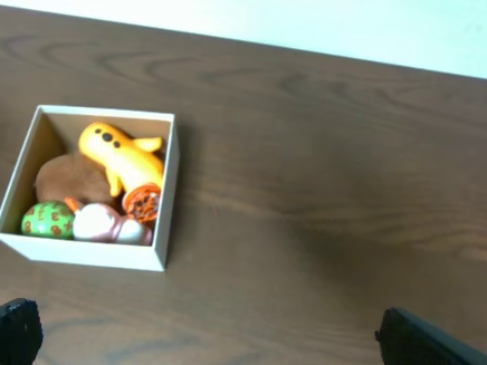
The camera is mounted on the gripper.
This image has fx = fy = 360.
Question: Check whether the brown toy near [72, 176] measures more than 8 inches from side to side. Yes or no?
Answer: No.

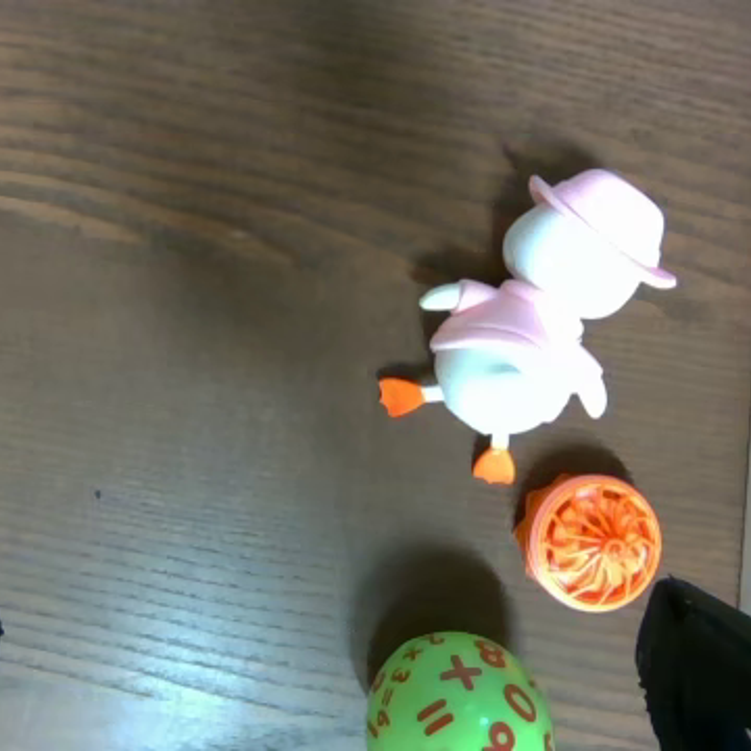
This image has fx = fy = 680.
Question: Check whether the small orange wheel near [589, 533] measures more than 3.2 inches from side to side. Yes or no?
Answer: No.

